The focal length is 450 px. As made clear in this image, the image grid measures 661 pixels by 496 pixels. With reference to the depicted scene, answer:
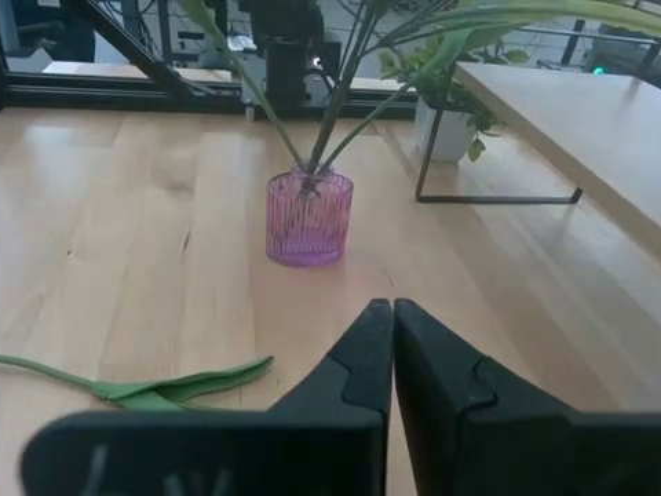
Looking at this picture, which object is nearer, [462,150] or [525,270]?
[525,270]

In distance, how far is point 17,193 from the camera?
16.24 inches

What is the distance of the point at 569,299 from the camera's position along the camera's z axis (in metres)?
0.372

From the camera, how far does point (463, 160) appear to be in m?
0.562

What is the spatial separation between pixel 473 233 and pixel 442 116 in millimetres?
146

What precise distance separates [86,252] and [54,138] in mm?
218

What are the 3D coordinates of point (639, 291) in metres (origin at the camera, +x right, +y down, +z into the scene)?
(0.281, 0.039, 0.390)

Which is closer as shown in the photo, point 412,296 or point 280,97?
point 412,296

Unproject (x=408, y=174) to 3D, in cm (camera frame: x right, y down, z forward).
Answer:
(9.2, -8.7, 52.2)

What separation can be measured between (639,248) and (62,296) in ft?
1.719

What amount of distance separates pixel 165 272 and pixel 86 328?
2.75 inches

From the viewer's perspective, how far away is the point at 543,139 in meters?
0.273

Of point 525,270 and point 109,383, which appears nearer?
point 109,383

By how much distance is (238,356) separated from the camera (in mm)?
294

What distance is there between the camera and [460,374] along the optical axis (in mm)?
67

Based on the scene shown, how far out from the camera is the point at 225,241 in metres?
0.388

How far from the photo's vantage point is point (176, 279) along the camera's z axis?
34.5 centimetres
